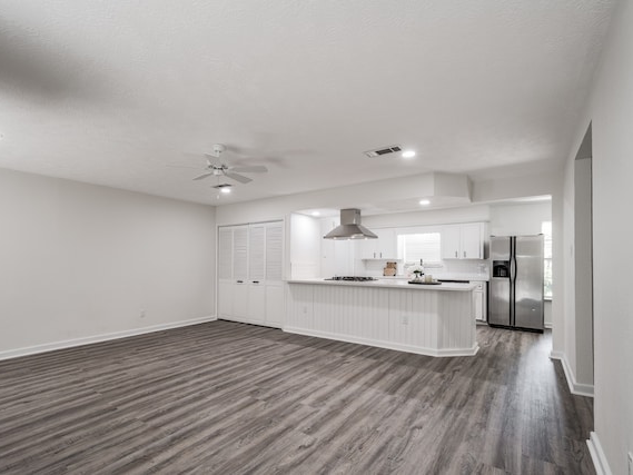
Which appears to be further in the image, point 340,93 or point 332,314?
point 332,314

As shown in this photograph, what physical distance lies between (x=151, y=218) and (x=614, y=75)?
653 cm

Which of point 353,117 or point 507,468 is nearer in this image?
point 507,468

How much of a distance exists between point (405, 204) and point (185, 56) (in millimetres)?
4203

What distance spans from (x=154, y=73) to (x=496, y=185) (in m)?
4.85

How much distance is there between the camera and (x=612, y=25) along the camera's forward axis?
1781 millimetres

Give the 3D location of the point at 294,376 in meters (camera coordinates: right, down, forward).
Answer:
(-0.26, 1.58, 3.85)

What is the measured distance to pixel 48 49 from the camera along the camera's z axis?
6.50 feet

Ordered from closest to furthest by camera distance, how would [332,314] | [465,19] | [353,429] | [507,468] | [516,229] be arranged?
[465,19] < [507,468] < [353,429] < [332,314] < [516,229]

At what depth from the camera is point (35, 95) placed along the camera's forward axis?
2539mm

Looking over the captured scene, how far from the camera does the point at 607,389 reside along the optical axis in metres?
1.98

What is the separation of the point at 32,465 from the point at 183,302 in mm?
4762

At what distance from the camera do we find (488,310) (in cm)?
686

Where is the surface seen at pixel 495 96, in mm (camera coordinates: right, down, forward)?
(1366, -1081, 2630)

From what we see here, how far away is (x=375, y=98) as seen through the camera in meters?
2.64

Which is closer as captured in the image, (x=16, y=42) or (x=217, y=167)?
(x=16, y=42)

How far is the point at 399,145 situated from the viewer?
12.1 feet

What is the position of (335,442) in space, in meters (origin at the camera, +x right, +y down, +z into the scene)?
(0.14, 1.50, 2.49)

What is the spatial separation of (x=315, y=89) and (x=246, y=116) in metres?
0.74

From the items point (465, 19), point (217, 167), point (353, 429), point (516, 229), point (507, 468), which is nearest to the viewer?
point (465, 19)

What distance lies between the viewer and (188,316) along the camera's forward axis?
22.8 ft

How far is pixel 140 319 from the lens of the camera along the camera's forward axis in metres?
6.08

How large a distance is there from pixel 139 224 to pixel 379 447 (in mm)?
5515
